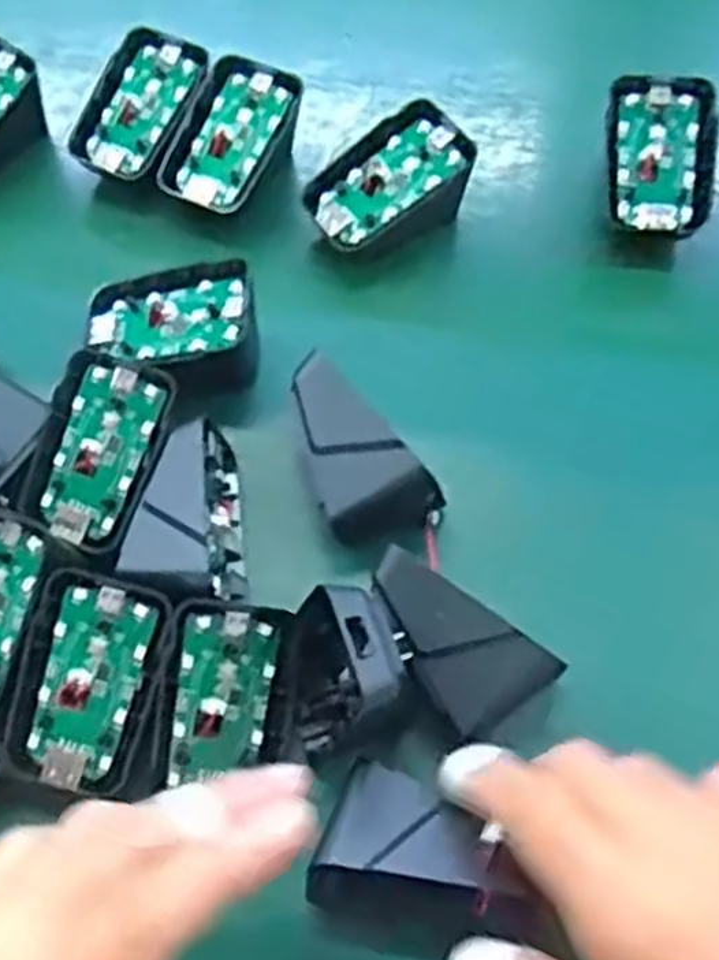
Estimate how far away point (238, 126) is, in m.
0.44
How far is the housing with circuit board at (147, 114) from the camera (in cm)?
47.8
